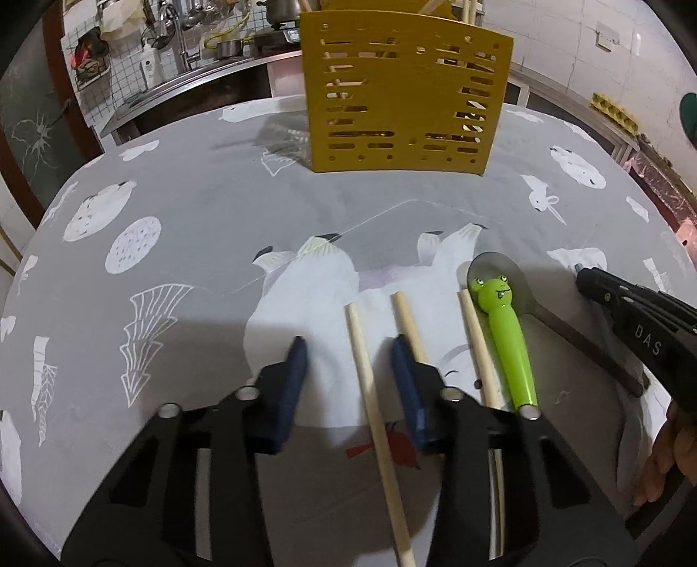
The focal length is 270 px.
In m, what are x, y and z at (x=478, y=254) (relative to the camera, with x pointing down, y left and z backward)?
(-0.014, -0.081, -0.154)

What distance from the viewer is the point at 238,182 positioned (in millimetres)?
201

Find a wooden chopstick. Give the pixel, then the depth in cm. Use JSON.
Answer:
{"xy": [370, 384], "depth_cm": 11.3}

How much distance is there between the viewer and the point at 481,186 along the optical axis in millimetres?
196

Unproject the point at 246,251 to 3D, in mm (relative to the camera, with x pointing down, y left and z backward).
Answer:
(-16, 63, -160)

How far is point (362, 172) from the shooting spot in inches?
8.05

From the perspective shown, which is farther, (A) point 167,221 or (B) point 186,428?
(A) point 167,221

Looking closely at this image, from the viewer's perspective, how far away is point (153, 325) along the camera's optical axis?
129 mm

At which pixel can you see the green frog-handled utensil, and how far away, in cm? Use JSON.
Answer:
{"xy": [508, 340], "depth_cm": 11.2}

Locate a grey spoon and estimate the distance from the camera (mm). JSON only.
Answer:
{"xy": [562, 323], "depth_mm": 124}

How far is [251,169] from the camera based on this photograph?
0.688 ft

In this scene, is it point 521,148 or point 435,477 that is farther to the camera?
point 521,148

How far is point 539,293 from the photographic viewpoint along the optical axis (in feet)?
0.452

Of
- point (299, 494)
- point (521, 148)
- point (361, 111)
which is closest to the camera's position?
point (299, 494)

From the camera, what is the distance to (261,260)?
0.511 ft

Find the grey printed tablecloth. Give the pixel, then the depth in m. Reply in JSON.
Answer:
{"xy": [196, 210], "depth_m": 0.184}

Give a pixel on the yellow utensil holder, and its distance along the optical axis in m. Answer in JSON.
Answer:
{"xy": [405, 92], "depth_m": 0.154}

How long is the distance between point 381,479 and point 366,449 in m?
0.016

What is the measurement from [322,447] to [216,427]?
0.181ft

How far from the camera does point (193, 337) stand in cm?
12.7

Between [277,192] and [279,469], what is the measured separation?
0.179 m

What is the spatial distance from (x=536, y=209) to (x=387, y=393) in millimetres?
192
